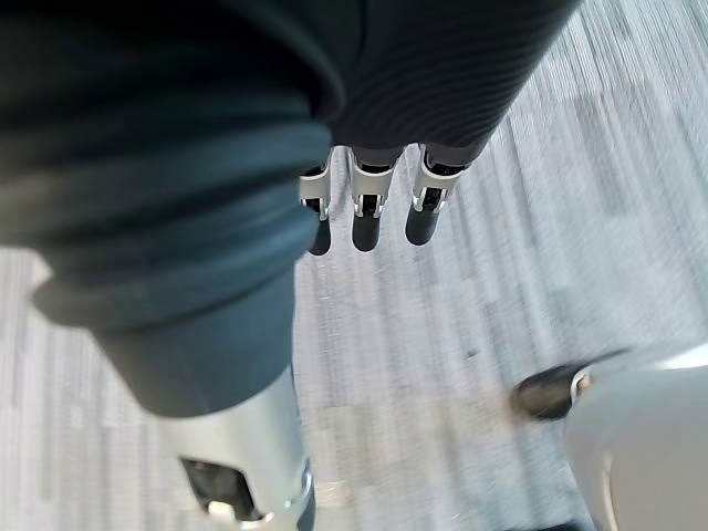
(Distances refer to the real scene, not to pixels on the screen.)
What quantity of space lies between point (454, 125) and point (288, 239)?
53mm

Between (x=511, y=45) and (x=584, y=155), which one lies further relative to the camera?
(x=584, y=155)

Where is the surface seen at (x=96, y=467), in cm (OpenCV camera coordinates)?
(-61.0, 46.5, 81.3)

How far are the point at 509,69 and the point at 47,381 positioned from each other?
52.34 inches

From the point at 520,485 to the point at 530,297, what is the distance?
0.28 metres

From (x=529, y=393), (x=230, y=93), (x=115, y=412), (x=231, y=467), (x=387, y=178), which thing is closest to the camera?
(x=230, y=93)

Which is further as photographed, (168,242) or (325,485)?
(325,485)

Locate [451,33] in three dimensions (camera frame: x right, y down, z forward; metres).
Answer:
(0.018, -0.042, 0.057)

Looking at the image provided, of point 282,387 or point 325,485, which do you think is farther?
point 325,485

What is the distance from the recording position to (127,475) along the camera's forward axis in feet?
2.49

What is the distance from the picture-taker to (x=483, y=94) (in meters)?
0.07

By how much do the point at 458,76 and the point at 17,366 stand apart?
1517 mm

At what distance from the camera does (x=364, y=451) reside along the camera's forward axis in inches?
22.22

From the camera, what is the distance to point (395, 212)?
60.5 centimetres

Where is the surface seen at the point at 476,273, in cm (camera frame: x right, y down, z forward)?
(21.8, -0.7, 55.8)

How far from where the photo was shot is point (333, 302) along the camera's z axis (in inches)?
24.31

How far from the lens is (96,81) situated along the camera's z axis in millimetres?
39

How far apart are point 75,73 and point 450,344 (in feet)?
1.86

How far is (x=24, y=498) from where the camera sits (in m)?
0.96

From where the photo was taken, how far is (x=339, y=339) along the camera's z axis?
605mm

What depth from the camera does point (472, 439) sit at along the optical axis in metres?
0.52

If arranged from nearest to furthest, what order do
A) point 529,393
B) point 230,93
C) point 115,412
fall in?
point 230,93 < point 529,393 < point 115,412

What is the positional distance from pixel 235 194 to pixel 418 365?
0.55 metres
